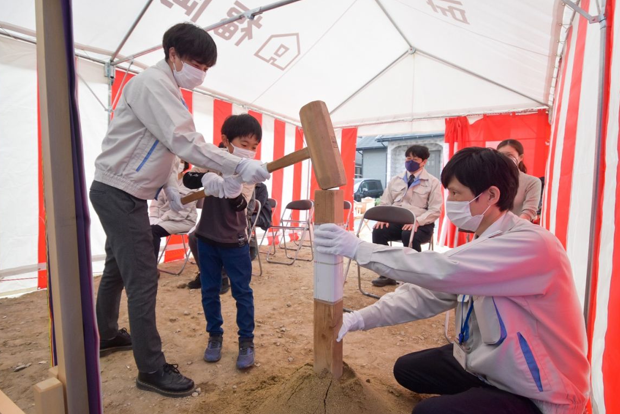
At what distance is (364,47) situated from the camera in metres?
4.65

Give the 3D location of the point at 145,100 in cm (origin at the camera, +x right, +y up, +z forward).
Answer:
(-69, 44, 137)

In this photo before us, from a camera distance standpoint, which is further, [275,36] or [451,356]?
[275,36]

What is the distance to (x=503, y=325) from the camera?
3.37 feet

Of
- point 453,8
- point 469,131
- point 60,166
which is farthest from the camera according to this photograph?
point 469,131

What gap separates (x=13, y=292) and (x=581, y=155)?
4664 mm

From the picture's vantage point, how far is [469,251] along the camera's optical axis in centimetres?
104

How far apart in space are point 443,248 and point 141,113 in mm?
5630

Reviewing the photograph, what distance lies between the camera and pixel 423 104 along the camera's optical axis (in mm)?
5653

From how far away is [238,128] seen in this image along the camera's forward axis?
71.6 inches

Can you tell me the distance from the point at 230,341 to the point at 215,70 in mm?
3482

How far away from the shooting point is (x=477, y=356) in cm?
111

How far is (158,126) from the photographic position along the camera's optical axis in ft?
4.48

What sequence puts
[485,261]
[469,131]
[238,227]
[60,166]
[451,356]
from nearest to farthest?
[60,166], [485,261], [451,356], [238,227], [469,131]

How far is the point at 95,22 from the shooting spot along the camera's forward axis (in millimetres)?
3049

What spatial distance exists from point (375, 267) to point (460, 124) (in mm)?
5362

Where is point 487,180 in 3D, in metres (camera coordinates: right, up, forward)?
(0.60, 0.09, 1.13)

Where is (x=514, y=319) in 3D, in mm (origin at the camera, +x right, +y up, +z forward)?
(626, -344, 1023)

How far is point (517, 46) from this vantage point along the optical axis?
3725mm

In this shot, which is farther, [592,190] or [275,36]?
[275,36]

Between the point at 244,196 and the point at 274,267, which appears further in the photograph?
the point at 274,267

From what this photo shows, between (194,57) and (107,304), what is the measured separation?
1397 mm

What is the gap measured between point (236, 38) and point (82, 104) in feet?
5.99
